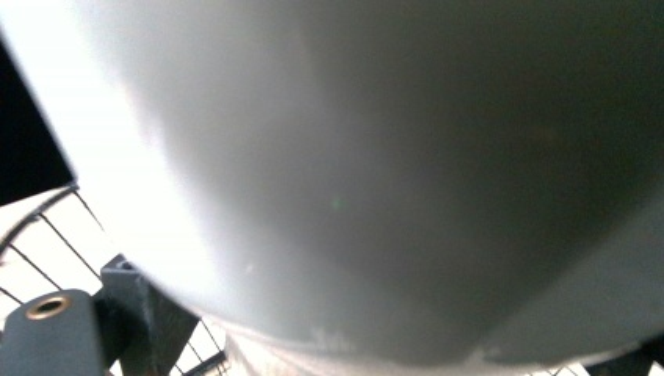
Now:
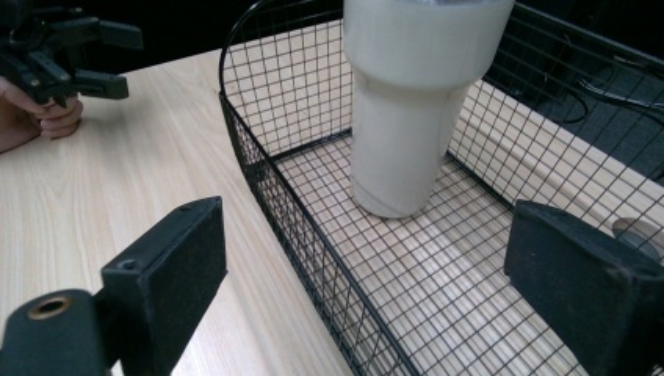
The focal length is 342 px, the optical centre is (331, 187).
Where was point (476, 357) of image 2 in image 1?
out of view
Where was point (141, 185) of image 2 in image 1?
out of view
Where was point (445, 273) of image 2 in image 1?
out of view
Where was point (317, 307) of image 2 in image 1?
out of view
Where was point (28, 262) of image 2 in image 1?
out of view
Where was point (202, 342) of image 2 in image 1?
out of view
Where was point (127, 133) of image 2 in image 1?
out of view
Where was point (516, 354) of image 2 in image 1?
out of view
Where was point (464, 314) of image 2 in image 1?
out of view
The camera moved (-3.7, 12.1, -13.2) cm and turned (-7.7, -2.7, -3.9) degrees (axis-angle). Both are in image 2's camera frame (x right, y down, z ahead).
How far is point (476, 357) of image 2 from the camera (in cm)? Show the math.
Match in image 1: out of view, so can't triangulate
Depth by eye ≈ 23.7 cm
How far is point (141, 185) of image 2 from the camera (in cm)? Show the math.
Match in image 1: out of view, so can't triangulate
Depth by eye ≈ 34.7 cm
